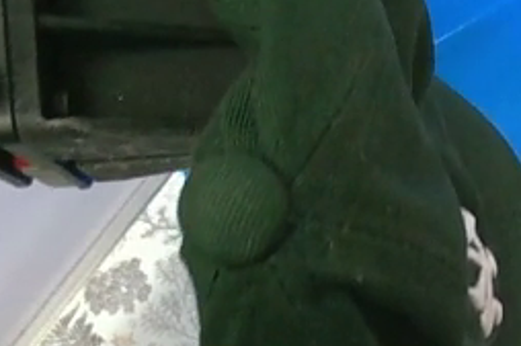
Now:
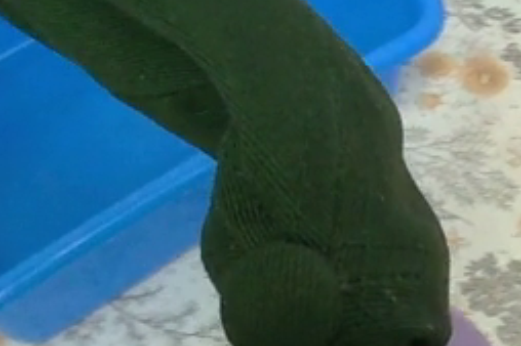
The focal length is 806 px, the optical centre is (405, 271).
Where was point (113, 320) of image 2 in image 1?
out of view
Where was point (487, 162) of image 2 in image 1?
out of view
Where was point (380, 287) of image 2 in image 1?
moved
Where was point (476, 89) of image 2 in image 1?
out of view
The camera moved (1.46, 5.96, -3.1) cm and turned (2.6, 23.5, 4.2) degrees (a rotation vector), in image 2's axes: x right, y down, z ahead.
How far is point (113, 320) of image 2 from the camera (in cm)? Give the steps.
Same point in image 1: out of view, so can't triangulate
Depth by eye ≈ 57.0 cm
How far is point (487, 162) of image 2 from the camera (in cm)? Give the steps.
Same point in image 1: out of view, so can't triangulate
Depth by eye ≈ 64.2 cm
